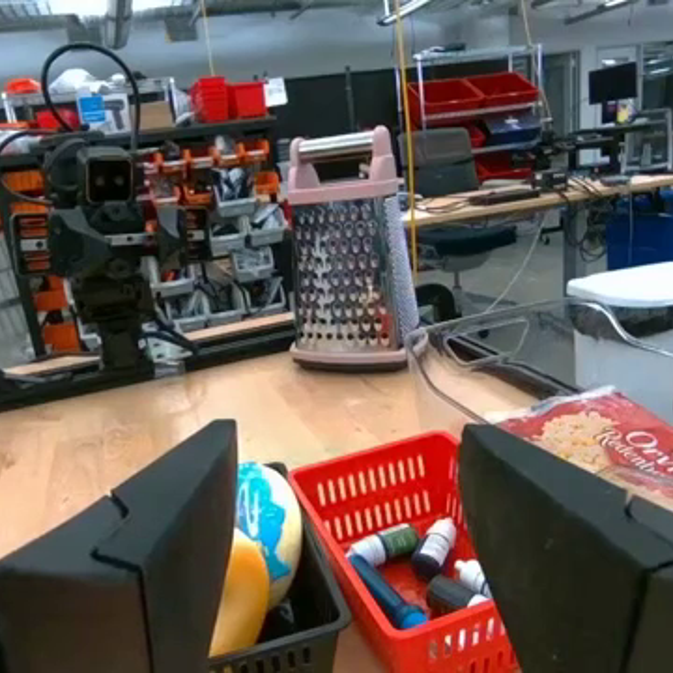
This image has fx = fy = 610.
1. Tell me whether the jaws would still fall short of the black basket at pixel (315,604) once pushed 83 mm along their axis.
Yes.
